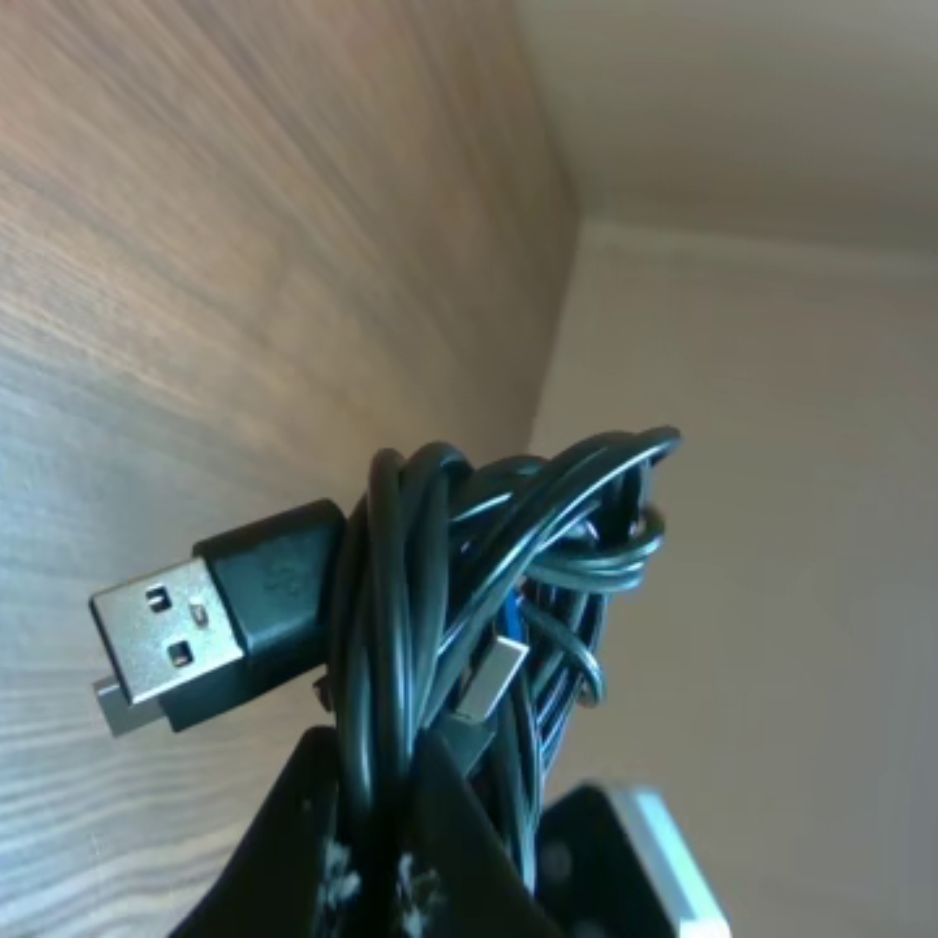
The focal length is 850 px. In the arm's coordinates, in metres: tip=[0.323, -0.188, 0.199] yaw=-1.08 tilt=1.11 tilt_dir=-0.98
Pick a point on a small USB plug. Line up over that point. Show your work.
Small USB plug: pixel (212, 637)
Spot straight below the gripper: (158, 695)
Offset right in the picture ≈ 0.009 m
Offset up in the picture ≈ 0.004 m
Picture right, in the arm's axes = (cos(yaw), sin(yaw)) = (cos(-1.08), sin(-1.08)) = (0.471, -0.882)
Picture up, in the arm's axes = (-sin(yaw), cos(yaw)) = (0.882, 0.471)
Move = offset right × picture right + offset up × picture up = 0.009 × (0.471, -0.882) + 0.004 × (0.882, 0.471) = (0.008, -0.006) m
New position = tip + move = (0.323, -0.188) + (0.008, -0.006) = (0.331, -0.194) m
Distance to move = √(0.008² + (-0.006)²) = 0.010 m
Lined up to begin with (within 0.02 m)? 0.010 < 0.02, so yes
